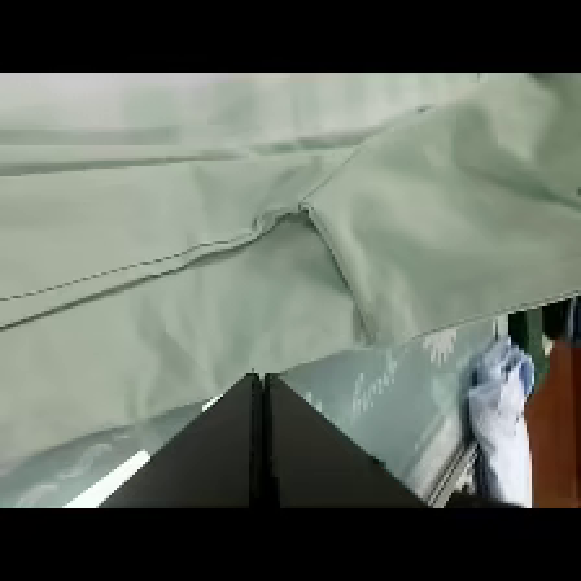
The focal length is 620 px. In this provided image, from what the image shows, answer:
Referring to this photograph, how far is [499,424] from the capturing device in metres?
0.785

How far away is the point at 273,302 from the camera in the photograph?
436 millimetres

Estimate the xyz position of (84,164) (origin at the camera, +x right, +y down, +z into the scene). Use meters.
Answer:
(-0.091, -0.067, 0.304)

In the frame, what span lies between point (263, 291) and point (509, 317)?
61.5cm

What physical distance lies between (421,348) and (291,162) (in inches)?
11.50

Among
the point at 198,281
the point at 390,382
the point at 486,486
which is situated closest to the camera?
the point at 198,281

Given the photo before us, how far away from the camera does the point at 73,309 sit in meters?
0.303

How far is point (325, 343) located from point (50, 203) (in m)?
0.263

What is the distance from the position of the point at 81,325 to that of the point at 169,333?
6.0 centimetres

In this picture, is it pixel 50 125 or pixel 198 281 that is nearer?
pixel 50 125

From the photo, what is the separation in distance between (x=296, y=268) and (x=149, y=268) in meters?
0.145

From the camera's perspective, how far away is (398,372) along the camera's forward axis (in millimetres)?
609

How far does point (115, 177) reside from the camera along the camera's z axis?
32.0cm

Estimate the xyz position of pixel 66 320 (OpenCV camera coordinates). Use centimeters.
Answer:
(-9.8, 0.9, 30.0)

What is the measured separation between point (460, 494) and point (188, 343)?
0.459 metres

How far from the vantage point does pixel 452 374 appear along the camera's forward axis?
733mm

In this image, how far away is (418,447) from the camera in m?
0.658

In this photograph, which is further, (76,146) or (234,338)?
(234,338)

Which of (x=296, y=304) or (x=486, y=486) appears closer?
(x=296, y=304)

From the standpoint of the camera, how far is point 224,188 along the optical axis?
1.279ft

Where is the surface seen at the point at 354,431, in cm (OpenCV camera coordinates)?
(7.2, 11.4, 54.0)

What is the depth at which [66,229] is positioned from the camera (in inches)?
11.72

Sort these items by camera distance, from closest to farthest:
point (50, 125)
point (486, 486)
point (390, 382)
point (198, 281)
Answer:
1. point (50, 125)
2. point (198, 281)
3. point (390, 382)
4. point (486, 486)
